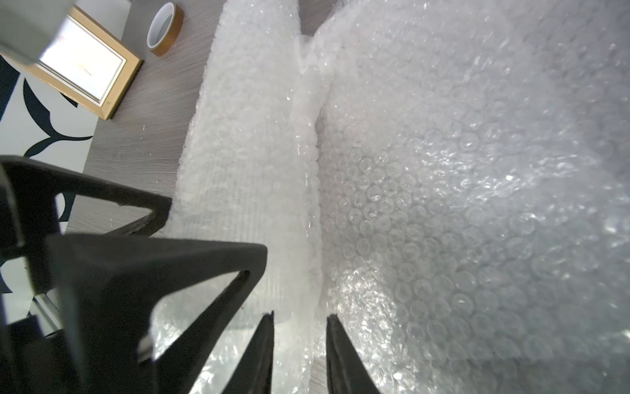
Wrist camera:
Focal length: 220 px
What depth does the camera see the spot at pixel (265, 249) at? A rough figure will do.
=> 11 centimeters
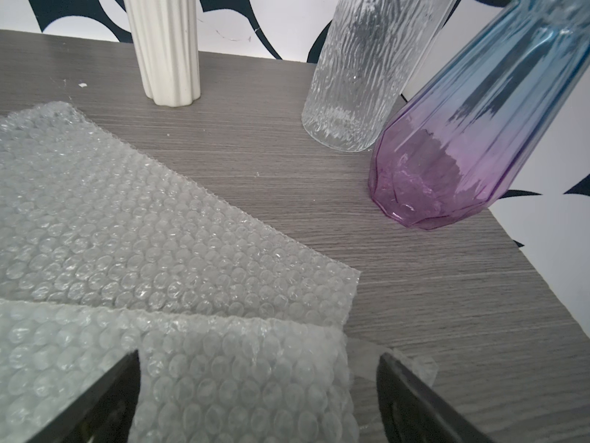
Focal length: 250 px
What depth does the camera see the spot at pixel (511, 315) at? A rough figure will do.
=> 19 centimeters
